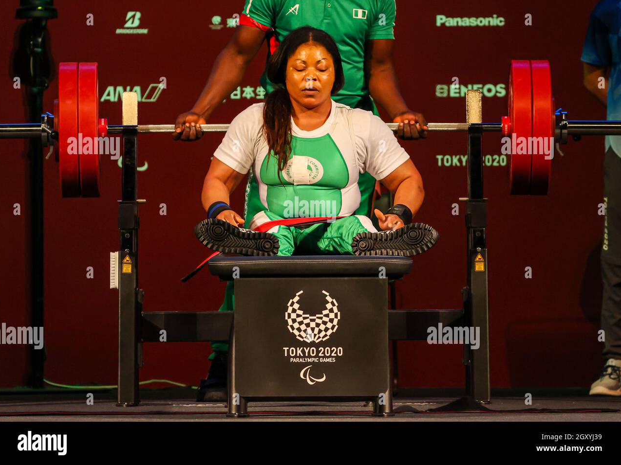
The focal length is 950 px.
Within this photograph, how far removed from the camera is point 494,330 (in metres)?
4.89

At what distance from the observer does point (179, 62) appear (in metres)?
4.86

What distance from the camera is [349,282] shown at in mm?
2793

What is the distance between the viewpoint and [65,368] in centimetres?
486

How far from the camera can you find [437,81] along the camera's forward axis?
4.84 metres

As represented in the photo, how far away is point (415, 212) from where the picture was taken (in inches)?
129

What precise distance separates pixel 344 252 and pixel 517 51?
209 cm

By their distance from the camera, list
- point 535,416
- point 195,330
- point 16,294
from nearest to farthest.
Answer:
1. point 535,416
2. point 195,330
3. point 16,294

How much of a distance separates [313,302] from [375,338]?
0.70 ft

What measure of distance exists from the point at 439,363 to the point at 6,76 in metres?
2.67

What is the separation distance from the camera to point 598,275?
488 centimetres

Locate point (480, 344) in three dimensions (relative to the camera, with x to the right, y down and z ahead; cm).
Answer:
(59, 39, 330)

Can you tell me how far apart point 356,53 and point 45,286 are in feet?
7.00

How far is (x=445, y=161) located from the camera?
4.86 metres

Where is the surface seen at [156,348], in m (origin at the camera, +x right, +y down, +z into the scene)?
(-0.79, 0.60, 4.89)

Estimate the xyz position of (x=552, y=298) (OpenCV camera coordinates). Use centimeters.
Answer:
(124, 34, 485)

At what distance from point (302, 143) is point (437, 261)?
1.70 m

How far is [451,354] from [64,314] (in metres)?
2.01

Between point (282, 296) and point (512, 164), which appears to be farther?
point (512, 164)

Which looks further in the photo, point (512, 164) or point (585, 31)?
point (585, 31)

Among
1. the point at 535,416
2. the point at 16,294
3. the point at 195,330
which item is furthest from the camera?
the point at 16,294

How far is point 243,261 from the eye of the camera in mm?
2822

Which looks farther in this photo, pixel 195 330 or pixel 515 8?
pixel 515 8
